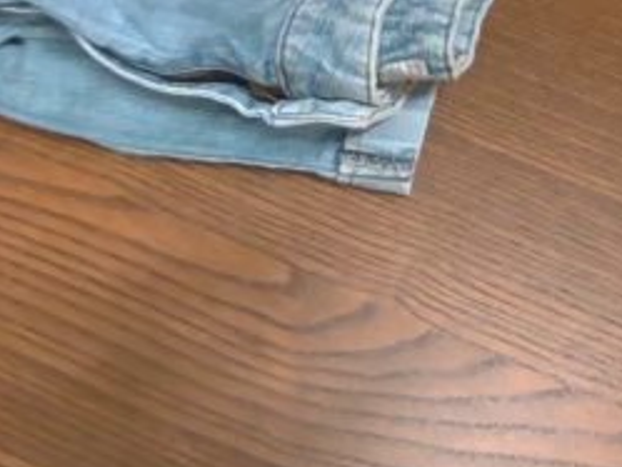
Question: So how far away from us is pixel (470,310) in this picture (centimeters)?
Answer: The depth is 36.4 cm.

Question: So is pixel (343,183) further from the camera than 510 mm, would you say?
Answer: No.

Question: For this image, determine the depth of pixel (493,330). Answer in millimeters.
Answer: About 362 mm.

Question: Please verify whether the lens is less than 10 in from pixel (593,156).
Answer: No.

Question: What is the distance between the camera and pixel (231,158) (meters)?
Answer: Its depth is about 0.367 m.

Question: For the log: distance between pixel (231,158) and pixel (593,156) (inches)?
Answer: About 6.7 in.

